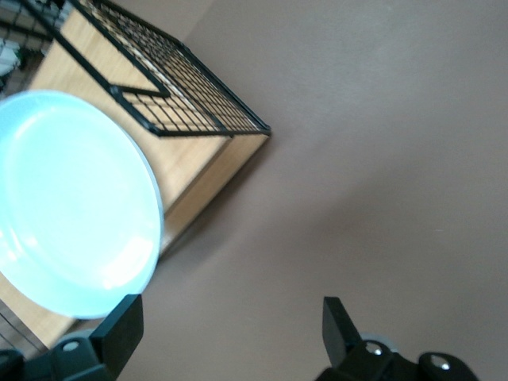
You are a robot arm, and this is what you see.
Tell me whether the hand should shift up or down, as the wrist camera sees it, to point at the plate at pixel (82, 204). up
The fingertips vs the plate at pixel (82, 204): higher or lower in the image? lower
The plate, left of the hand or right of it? left
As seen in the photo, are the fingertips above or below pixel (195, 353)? above
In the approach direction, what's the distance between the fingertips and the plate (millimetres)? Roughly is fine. 103
